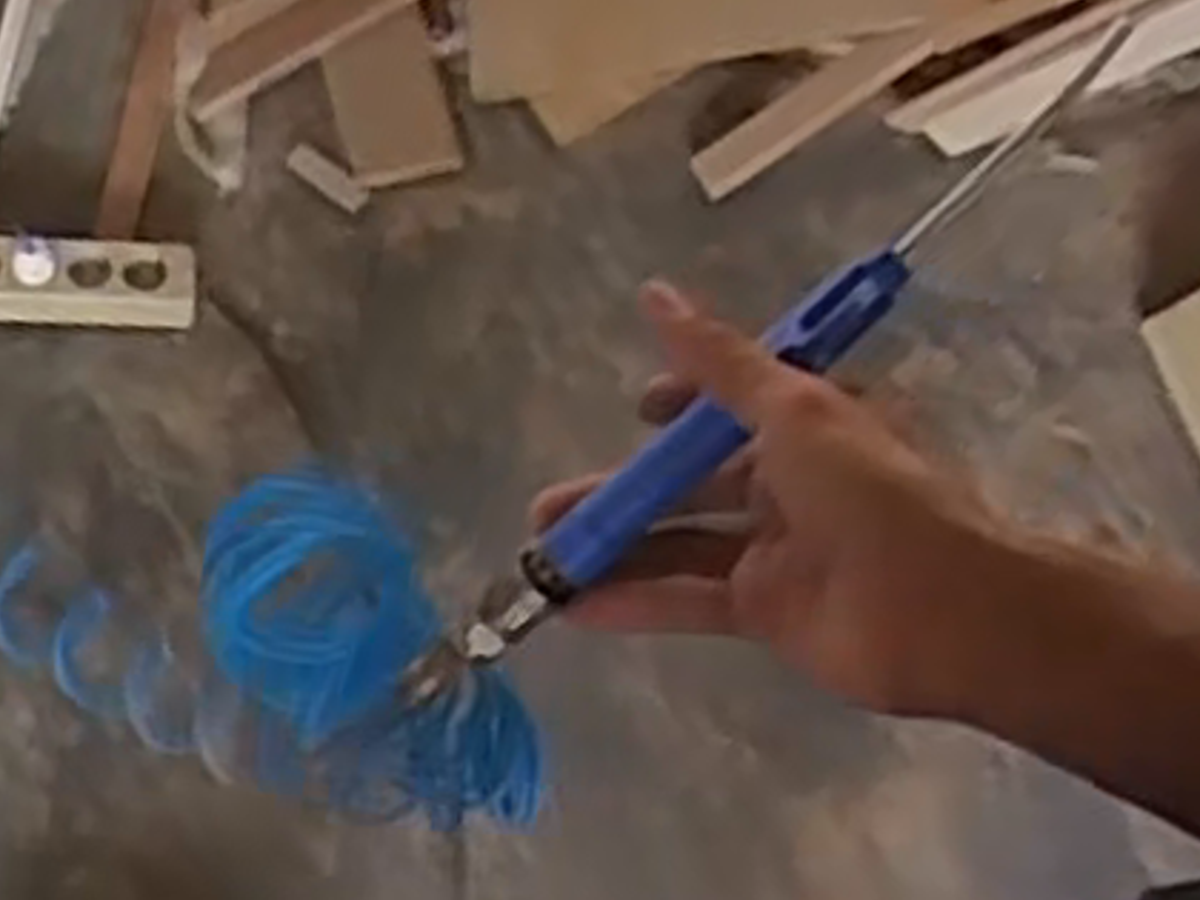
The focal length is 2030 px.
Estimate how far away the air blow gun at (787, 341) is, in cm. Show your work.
Edge pixels: (411, 677), (1132, 34)
Actual size: about 29.1 cm
Size in pixels = sqrt((1132 - 411)^2 + (677 - 34)^2) = 966 px
Distance from the camera = focal length * actual size / size in pixels = 2030 * 29.1 / 966 = 61.2 cm
